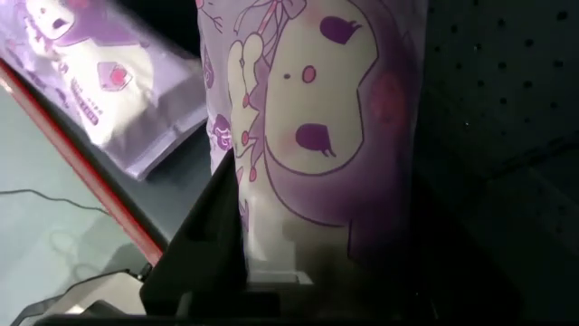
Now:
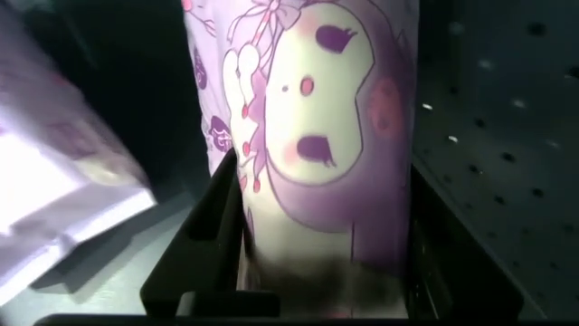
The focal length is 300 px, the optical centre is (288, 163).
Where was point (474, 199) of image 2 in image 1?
[446, 67]
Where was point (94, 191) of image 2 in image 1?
[195, 82]
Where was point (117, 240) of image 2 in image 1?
[200, 145]
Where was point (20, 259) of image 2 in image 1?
[158, 130]
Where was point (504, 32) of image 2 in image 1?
out of view
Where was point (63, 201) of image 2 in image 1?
[181, 85]
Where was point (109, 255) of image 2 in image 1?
[197, 155]
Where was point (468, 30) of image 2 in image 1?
out of view
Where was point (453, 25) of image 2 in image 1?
out of view
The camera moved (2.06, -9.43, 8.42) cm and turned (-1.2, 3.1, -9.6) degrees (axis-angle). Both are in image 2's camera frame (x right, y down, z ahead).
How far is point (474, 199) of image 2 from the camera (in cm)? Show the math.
Same point in image 1: (446, 67)
Lens distortion: small
Without the rotation = (446, 67) rotated by (1.2, -3.1, 9.6) degrees = (441, 89)
Parallax in y = 89 - 199 = -110 px
Pixels from centre = 89 - 163 = -74 px
Depth = (focal length × move down - pixels from centre × move ahead) / parallax = (300 × (-9.43) - (-74) × 8.42) / (-110) = (-2829 - (-623.08)) / (-110) = -2205.92 / (-110) = 20.1 cm
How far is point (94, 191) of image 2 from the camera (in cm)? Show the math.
Same point in image 1: (195, 82)
Lens distortion: small
Without the rotation = (195, 82) rotated by (1.2, -3.1, 9.6) degrees = (192, 58)
Parallax in y = 58 - 191 = -133 px
Pixels from centre = 58 - 163 = -105 px
Depth = (focal length × move down - pixels from centre × move ahead) / parallax = (300 × (-9.43) - (-105) × 8.42) / (-133) = (-2829 - (-884.1)) / (-133) = -1944.9 / (-133) = 14.6 cm
